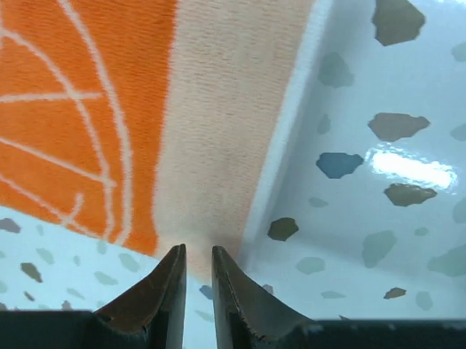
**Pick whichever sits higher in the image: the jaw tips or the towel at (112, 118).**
the towel at (112, 118)

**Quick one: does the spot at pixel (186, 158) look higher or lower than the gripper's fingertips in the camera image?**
higher

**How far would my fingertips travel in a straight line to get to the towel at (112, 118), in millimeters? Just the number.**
70

